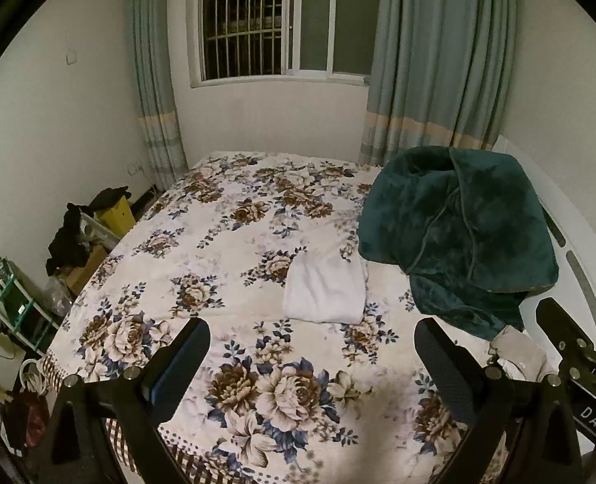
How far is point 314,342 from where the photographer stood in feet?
2.308

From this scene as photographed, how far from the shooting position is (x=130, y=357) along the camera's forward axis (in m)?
0.613

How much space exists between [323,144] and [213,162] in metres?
0.783

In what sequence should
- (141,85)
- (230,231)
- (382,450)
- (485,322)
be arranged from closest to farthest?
(382,450) → (485,322) → (230,231) → (141,85)

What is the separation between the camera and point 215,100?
168.0 centimetres

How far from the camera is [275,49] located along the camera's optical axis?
146.2cm

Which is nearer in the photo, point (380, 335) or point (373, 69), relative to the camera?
point (380, 335)

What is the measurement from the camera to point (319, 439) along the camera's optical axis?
1.594 feet

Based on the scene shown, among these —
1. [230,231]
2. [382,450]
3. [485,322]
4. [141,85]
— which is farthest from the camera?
[141,85]

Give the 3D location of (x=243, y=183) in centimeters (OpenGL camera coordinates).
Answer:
(-29.7, 31.5, -133.2)

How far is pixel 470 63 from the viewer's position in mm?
940

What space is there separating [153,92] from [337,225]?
1.807 m

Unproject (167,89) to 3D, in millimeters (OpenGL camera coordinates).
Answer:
(-1070, 1227, -1573)

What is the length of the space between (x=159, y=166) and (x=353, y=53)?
6.091 ft

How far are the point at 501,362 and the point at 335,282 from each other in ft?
2.051

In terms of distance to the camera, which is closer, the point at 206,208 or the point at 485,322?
the point at 485,322

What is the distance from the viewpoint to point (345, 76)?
1.401 meters

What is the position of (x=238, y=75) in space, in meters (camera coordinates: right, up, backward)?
(-0.500, 1.337, -1.677)

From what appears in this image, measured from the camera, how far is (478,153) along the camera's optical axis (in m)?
0.883

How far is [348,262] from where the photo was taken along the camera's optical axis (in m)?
0.908

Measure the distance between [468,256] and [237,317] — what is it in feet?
2.811

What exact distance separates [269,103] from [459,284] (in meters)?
1.638
